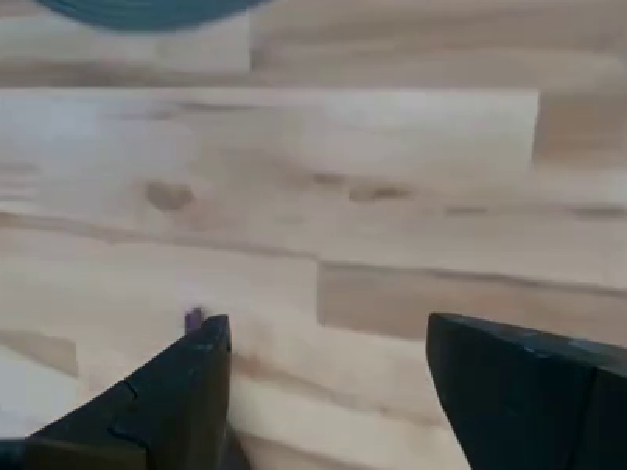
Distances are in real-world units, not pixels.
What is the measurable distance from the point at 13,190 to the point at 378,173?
26.5 cm

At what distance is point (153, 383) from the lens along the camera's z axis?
2.77 inches

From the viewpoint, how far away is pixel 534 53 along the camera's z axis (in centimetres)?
23.0

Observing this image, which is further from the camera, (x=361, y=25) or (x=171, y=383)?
(x=361, y=25)

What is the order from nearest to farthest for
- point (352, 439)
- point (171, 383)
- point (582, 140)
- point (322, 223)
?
1. point (171, 383)
2. point (582, 140)
3. point (322, 223)
4. point (352, 439)

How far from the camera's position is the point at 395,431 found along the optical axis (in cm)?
29.4

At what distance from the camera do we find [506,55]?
23.3cm

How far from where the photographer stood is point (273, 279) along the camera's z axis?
29.7 centimetres

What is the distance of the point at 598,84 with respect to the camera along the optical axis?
0.225 m

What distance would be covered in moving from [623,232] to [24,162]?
362mm

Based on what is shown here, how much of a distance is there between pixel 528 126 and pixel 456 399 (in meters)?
0.179

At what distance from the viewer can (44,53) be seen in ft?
1.033

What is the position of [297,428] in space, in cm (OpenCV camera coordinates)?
(-1.0, 12.3, 31.6)

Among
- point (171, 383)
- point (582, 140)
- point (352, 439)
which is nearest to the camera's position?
point (171, 383)

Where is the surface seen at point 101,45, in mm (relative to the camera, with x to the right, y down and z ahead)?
(-129, -115, 300)

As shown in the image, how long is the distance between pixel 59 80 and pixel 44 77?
0.013 m

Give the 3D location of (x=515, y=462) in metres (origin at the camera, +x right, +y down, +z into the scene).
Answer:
(0.030, 0.034, 0.075)

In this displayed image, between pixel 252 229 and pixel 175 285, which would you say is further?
pixel 175 285

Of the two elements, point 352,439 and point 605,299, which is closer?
point 605,299

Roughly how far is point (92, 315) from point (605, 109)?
332 millimetres

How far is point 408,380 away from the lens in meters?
0.284

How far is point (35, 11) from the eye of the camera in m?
0.310
